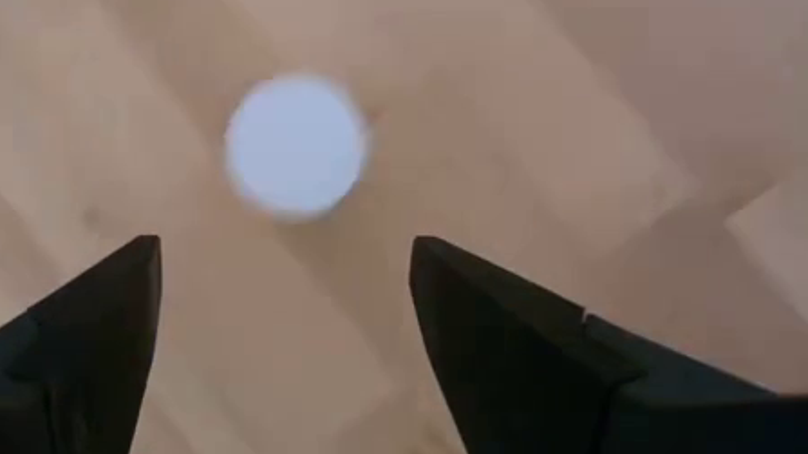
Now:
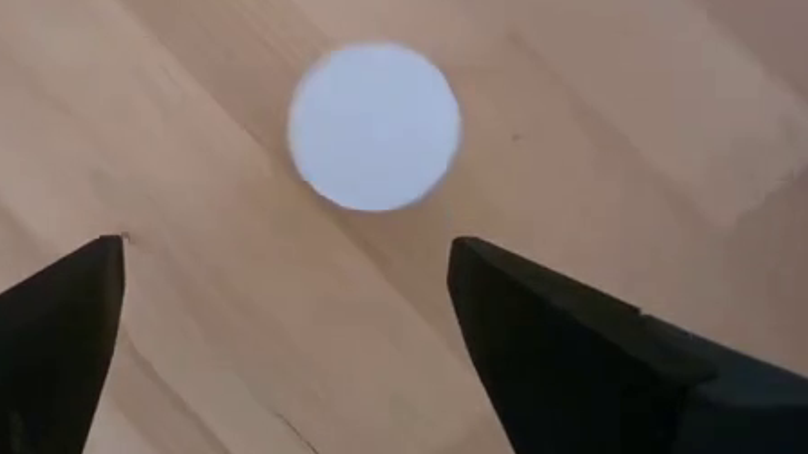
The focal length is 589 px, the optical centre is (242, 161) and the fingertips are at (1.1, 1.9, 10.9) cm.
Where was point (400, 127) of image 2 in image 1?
[310, 148]
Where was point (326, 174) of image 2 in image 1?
[261, 176]
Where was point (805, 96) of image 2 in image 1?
[670, 149]
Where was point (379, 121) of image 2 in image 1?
[294, 141]
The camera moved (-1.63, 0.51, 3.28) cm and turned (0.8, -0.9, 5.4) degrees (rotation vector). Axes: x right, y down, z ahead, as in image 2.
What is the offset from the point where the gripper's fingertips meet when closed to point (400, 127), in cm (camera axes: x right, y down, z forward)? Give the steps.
Same point in image 1: (310, 148)
Lens distortion: small
Without the rotation = (310, 148) rotated by (-0.8, 0.9, -5.4) degrees = (318, 149)
Shift in x = 318 - 400 = -82 px
Pixels from centre = 318 - 242 = 76 px
Depth = (focal length * move right - pixels from centre * move ahead) / shift = (589 * (-1.63) - 76 * 3.28) / (-82) = (-960.07 - 249.28) / (-82) = -1209.35 / (-82) = 14.7 cm
Right of the camera = (x - centre x) * depth / focal length = (400 - 242) * 14.7 / 589 = 3.9 cm
Down from the camera = (y - centre y) * depth / focal length = (127 - 161) * 14.7 / 589 = -0.8 cm
From the fingertips = (right, down, depth) - fingertips = (3.9, -0.8, 14.7) - (1.1, 1.9, 10.9) = (2.8, -2.7, 3.8) cm
Would the fingertips close on that exact spot? no
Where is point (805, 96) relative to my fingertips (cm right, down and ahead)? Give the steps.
Same point in image 1: (670, 149)
Lens distortion: small
Without the rotation = (670, 149) rotated by (-0.8, 0.9, -5.4) degrees = (681, 116)
Shift in x = 681 - 805 = -124 px
Pixels from centre = 681 - 242 = 439 px
Depth = (focal length * move right - pixels from centre * move ahead) / shift = (589 * (-1.63) - 439 * 3.28) / (-124) = (-960.07 - 1439.92) / (-124) = -2399.99 / (-124) = 19.4 cm
Right of the camera: about 18.8 cm
Down from the camera: about -2.2 cm
From the fingertips = (right, down, depth) - fingertips = (18.8, -2.2, 19.4) - (1.1, 1.9, 10.9) = (17.7, -4.1, 8.5) cm
Would the fingertips close on that exact spot? no
